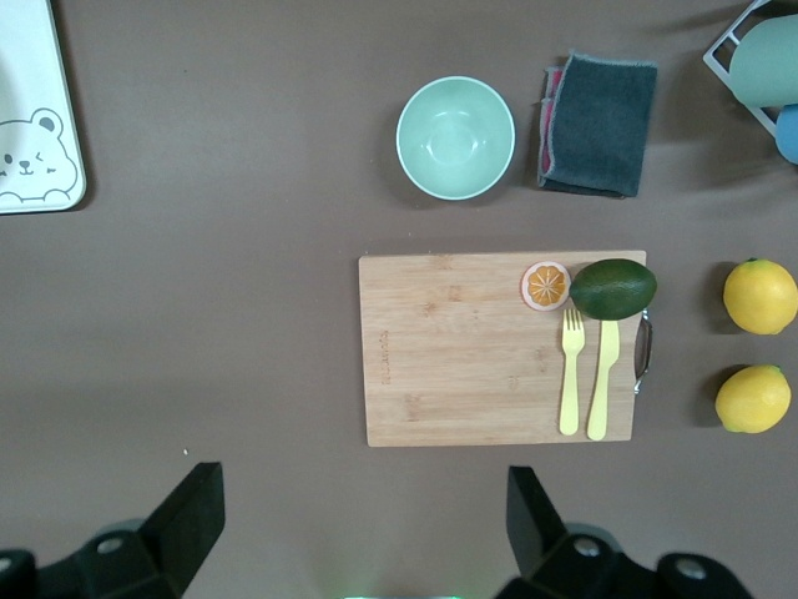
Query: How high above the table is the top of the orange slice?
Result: ~0.020 meters
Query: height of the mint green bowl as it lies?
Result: ~0.042 meters
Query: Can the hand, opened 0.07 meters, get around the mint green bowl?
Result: no
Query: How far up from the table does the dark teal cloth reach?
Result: ~0.029 meters
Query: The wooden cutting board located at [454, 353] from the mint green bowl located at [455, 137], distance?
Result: ~0.245 meters
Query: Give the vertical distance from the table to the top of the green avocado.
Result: ~0.077 meters
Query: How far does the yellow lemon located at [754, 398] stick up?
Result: ~0.059 meters
